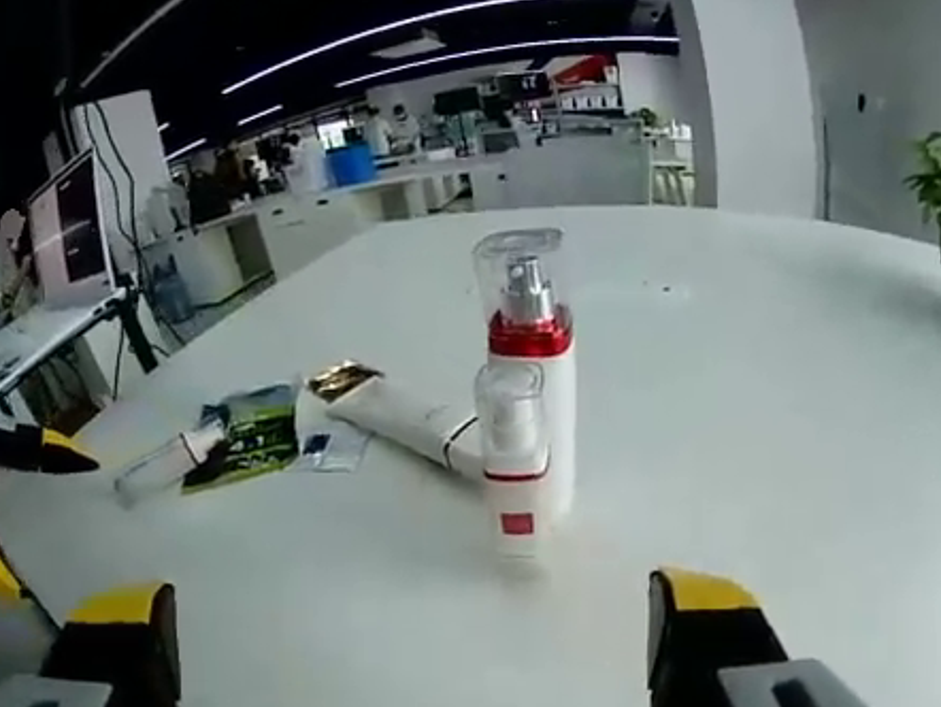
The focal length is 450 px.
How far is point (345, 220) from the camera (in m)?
2.676
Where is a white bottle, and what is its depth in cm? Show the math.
Location: (516, 461)
Endpoints: (483, 463), (551, 457)
Size in pixels = √((551 − 483)² + (463 − 457)²) = 68 px
True size ≈ 2.9 cm
Depth = focal length × true size / size in pixels = 450 × 2.9 / 68 = 19.2 cm
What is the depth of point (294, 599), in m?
0.241
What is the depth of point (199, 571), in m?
0.269
